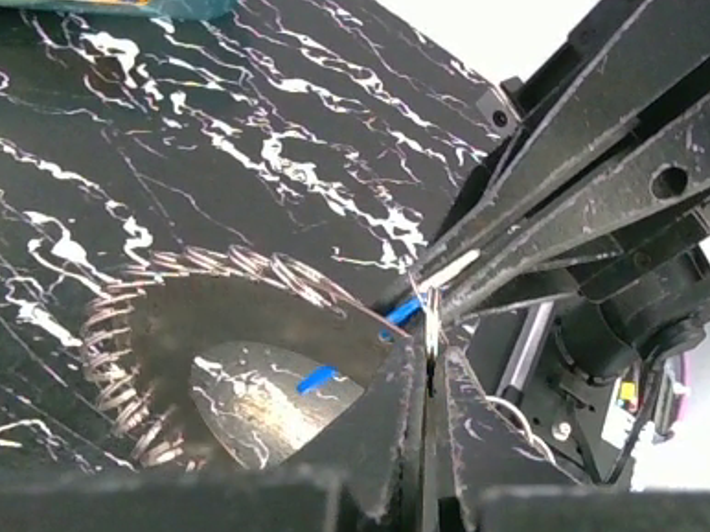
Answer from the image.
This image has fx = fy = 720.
The surface at (x=164, y=24) is how far from the surface at (x=629, y=444)? Measure in inches.
19.1 in

Which is the more faraway one, the surface at (x=164, y=24) or the surface at (x=493, y=188)?
the surface at (x=164, y=24)

How far from the camera would you say the surface at (x=552, y=477) is? Measure in inches.
3.1 in

Which is the more distant of the surface at (x=212, y=223) and the surface at (x=223, y=0)?
the surface at (x=223, y=0)

Could you estimate how far the surface at (x=629, y=444) is from the camera? Measure in inches.
18.8 in

What's the spatial distance between the surface at (x=493, y=188) and the surface at (x=223, y=0)? Measure in inches.
19.5 in

Report the depth value at the surface at (x=692, y=481). Measure in inches.
21.4 in

